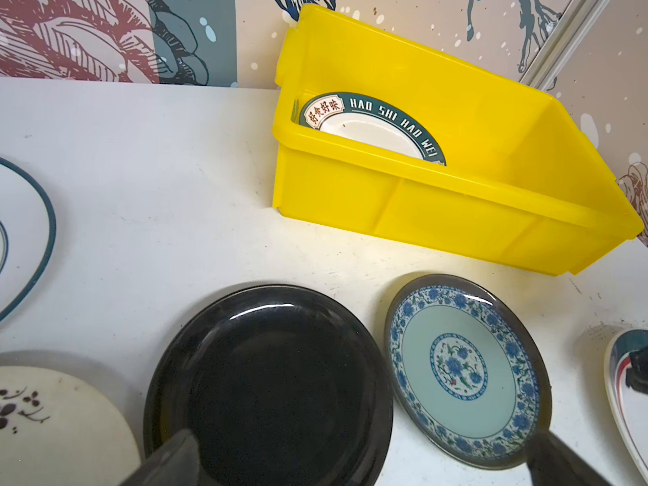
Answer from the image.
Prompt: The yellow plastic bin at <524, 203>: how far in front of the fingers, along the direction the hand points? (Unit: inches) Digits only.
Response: 8.7

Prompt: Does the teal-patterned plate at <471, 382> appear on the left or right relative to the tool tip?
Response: right

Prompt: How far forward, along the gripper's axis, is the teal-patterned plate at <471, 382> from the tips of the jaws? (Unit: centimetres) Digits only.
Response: 14.3

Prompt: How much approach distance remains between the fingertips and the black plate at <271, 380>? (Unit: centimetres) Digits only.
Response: 10.9

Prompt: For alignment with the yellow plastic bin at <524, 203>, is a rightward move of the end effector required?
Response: Yes

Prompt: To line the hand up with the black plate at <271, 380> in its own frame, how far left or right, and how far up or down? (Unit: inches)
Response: left 2.3, then down 3.5

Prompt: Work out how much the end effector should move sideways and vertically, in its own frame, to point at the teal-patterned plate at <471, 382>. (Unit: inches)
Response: right 3.7, then down 5.0

